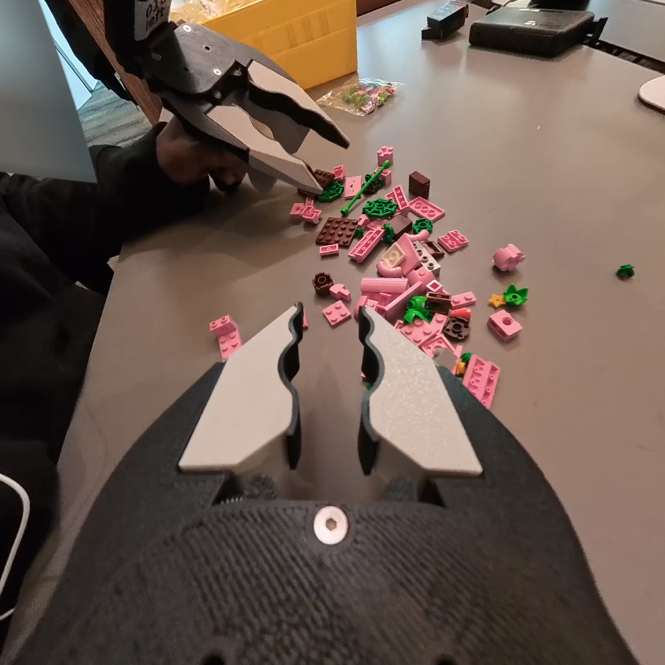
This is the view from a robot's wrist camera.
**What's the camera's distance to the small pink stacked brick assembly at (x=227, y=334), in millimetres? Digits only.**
215

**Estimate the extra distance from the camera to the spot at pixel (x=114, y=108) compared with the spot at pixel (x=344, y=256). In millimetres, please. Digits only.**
2900

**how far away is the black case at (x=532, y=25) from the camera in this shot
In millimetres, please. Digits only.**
331

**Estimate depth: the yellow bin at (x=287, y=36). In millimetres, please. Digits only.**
376

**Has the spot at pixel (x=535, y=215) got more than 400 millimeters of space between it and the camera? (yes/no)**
no

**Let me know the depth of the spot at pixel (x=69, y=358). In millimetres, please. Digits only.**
234

